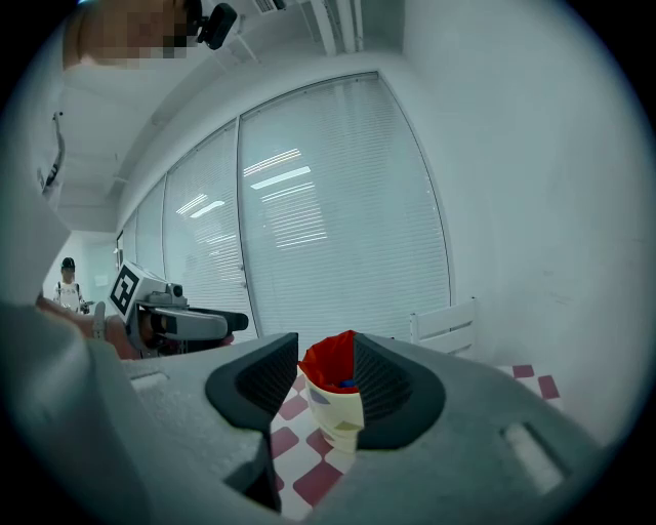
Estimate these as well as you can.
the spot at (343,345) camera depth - 35 cm
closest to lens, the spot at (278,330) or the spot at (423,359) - The spot at (423,359)
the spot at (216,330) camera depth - 13 cm
